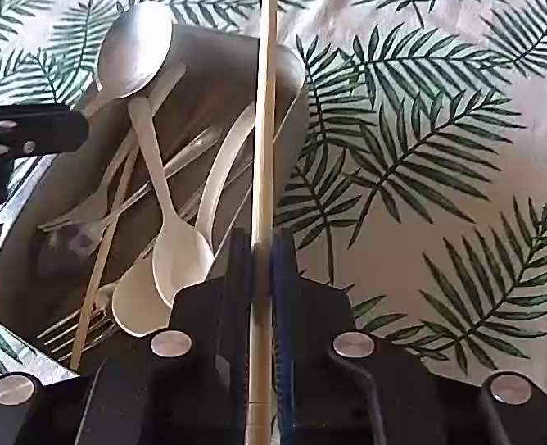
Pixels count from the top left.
Question: I'd like the distance from the camera to the spot at (327, 166). (in millimetres) Return JSON.
Answer: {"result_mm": 299}

Question: Given 200 mm, is the spot at (369, 389) nearer the camera than that? Return JSON.
Answer: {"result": true}

Question: At what distance from the camera does the spot at (237, 292) appear, in millimetres? Return JSON.
Answer: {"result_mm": 97}

Question: Estimate how far from the lens the spot at (122, 118) is. (in millimetres) Return JSON.
Answer: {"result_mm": 311}

Question: Tell me the distance between the camera and the spot at (536, 124). (in millimetres) Return JSON.
Answer: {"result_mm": 297}

